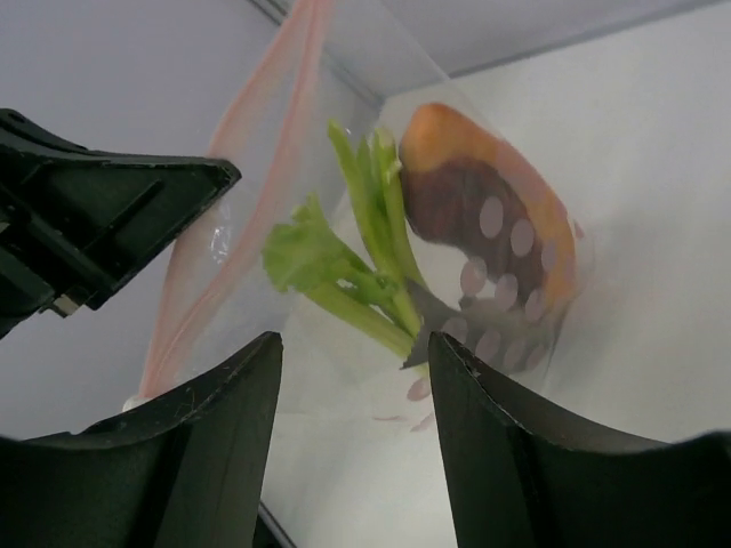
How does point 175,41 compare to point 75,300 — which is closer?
point 75,300

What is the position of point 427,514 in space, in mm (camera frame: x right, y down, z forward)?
(61, 232, 436)

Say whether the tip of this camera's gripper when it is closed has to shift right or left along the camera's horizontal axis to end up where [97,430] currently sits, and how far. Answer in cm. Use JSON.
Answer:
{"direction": "left", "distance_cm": 3.8}

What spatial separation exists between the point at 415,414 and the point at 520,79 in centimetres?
45.9

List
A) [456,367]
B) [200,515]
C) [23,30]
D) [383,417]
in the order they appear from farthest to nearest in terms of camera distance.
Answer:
[23,30]
[383,417]
[456,367]
[200,515]

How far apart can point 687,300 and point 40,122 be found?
2.563 feet

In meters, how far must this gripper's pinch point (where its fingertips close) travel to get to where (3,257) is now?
0.164

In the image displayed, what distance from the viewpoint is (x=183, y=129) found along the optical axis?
28.21 inches

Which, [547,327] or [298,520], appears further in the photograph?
[298,520]

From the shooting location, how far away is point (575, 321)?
40.8 centimetres

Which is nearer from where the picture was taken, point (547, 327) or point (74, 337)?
point (547, 327)

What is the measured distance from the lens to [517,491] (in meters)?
0.068

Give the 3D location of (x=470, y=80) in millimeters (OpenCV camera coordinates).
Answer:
(160, -303, 682)

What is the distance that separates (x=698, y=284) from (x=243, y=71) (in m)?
0.720

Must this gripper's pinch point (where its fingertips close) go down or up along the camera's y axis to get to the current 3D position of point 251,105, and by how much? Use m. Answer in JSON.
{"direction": "up", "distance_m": 0.106}

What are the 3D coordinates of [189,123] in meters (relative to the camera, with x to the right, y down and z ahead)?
(-0.286, -0.249, 0.720)

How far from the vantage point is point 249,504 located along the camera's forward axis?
107 millimetres

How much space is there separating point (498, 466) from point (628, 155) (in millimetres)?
458

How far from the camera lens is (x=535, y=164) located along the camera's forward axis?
51.9 cm

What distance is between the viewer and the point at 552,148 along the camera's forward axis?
20.11 inches

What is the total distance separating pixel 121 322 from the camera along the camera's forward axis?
70.3 cm

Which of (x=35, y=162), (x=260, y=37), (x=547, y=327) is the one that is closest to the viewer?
(x=35, y=162)

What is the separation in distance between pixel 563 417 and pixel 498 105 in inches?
23.95

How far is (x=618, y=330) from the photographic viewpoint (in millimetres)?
378

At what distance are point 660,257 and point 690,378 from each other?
105 millimetres

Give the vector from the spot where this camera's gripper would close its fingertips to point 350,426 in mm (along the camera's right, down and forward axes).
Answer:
(-16, 166, 412)

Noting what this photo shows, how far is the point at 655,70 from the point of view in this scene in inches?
17.93
